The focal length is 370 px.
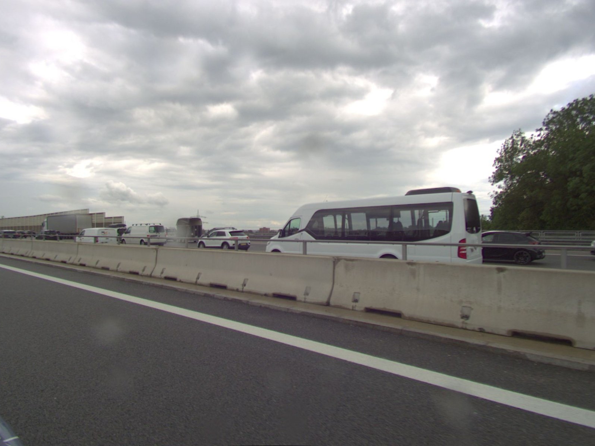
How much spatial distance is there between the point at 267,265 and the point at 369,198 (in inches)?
261

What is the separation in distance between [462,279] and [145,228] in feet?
95.9

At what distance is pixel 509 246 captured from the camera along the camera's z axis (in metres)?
6.20

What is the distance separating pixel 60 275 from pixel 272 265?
808 centimetres

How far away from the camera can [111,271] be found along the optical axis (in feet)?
38.3

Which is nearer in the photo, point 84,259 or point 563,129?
point 84,259

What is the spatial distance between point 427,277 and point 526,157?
46.4 meters

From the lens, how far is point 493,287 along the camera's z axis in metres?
4.98

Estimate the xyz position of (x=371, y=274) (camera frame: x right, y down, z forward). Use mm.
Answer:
(1180, 807, 6082)

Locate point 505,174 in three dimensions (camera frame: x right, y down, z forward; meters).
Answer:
(29.32, -6.65, 54.39)

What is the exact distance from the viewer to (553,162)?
42.2m

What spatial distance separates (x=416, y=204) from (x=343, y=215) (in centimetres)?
407

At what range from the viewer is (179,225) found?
40.0 meters

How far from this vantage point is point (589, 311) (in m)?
4.36

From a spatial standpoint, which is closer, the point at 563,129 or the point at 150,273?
the point at 150,273

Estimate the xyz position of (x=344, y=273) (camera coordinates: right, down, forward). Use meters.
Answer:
(0.78, 0.84, 6.38)

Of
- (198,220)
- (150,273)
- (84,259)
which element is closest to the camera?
(150,273)

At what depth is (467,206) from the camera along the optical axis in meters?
10.9

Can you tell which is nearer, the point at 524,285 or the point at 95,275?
the point at 524,285

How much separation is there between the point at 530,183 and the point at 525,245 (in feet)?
148

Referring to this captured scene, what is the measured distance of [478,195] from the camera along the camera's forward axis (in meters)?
10.9

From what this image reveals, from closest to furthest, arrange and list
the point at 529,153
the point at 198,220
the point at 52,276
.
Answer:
1. the point at 52,276
2. the point at 198,220
3. the point at 529,153

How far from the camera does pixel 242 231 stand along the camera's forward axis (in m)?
24.4
